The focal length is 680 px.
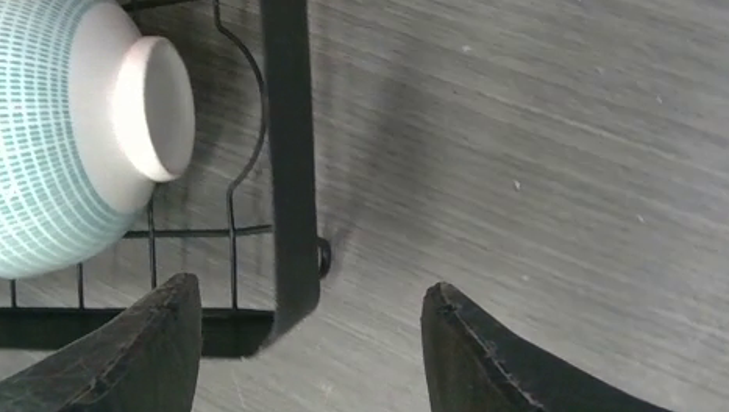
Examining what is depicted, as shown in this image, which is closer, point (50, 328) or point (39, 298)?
point (50, 328)

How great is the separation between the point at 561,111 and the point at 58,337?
0.669ft

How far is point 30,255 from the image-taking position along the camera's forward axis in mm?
205

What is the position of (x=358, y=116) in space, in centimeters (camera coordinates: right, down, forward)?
(-0.3, -3.5, 26.6)

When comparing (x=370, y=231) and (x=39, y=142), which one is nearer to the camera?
(x=39, y=142)

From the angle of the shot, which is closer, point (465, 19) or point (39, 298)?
point (465, 19)

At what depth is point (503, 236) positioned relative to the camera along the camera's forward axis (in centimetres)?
25.7

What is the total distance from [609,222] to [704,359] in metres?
0.059

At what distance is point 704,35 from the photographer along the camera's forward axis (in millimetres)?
235

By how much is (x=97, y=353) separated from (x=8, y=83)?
0.390 ft

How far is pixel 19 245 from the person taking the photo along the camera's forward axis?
0.200 metres

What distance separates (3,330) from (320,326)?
0.422 feet

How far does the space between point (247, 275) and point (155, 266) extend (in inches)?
1.50

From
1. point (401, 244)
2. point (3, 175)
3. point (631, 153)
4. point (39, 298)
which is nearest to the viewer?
point (3, 175)

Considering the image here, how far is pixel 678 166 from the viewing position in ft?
0.790

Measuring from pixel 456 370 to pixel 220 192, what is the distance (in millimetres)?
192

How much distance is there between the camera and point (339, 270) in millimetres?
274

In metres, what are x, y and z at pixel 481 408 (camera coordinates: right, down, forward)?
(0.016, 0.028, 0.094)

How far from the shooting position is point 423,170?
26.2cm

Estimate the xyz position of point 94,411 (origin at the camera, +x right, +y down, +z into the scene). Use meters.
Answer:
(-0.032, 0.024, 0.076)

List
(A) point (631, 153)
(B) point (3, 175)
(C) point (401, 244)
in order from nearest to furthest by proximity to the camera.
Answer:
(B) point (3, 175)
(A) point (631, 153)
(C) point (401, 244)

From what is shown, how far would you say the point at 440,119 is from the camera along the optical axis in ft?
0.849

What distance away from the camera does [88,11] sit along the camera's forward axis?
0.670ft
